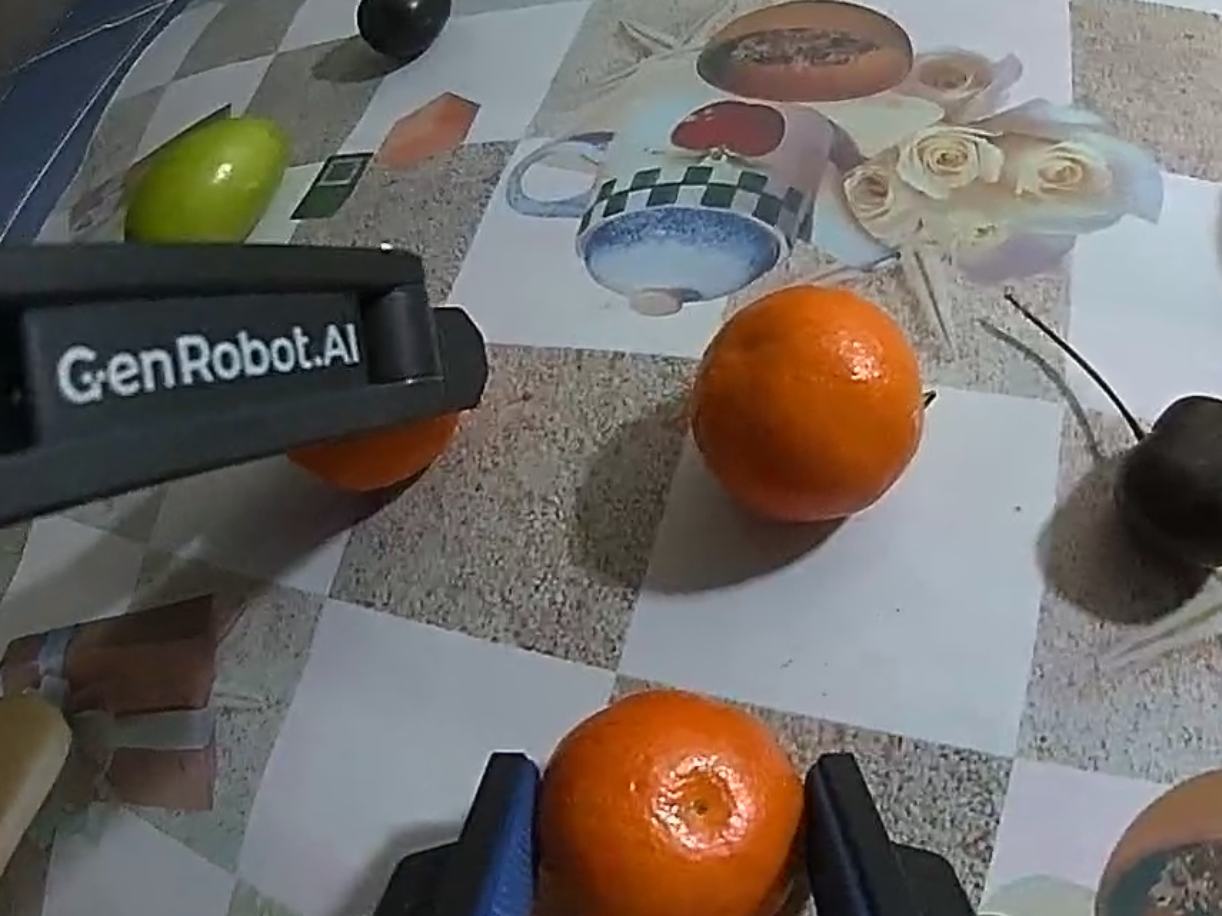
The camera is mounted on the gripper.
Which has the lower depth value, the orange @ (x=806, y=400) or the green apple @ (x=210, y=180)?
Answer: The orange is nearer.
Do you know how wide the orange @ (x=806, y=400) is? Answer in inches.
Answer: Somewhere near 1.4 in.
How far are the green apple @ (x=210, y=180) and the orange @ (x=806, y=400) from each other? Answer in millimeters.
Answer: Approximately 187 mm.
